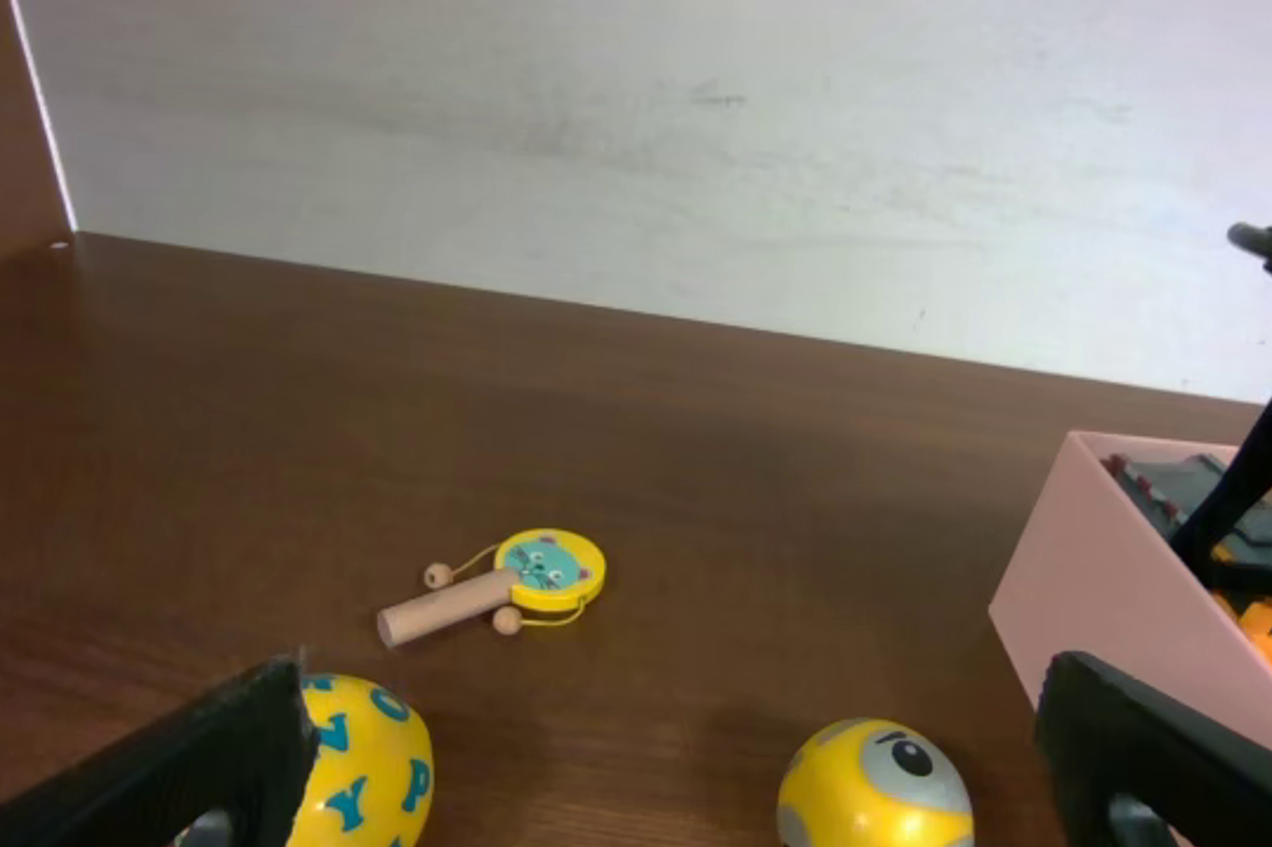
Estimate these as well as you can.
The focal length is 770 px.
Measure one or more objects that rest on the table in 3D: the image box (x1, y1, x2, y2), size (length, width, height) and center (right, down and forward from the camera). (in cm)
1. wooden rattle drum: [378, 528, 607, 646]; [9.6, 4.4, 1.7]; [-6.0, 7.2, 33.4] cm

